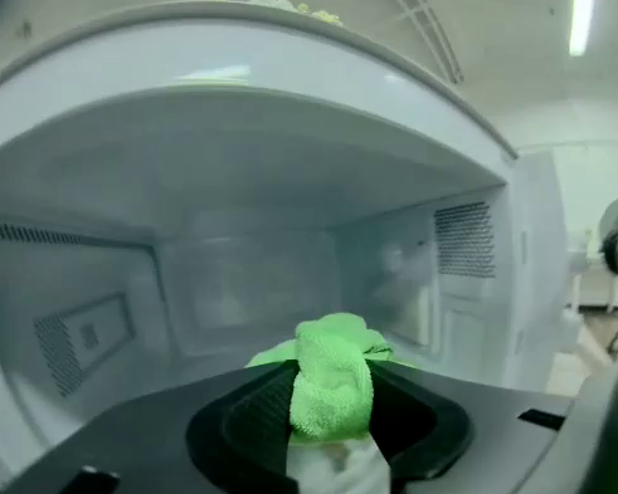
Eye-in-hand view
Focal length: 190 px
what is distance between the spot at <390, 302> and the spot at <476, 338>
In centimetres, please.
Around 10.7 cm.
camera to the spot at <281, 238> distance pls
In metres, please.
I'd say 0.303 m.
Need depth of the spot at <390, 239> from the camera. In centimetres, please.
The camera is 20.6 cm from the spot at <390, 239>.
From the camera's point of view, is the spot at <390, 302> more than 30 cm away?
nope
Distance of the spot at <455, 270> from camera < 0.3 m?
yep
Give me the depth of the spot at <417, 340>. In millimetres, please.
Approximately 172 mm.
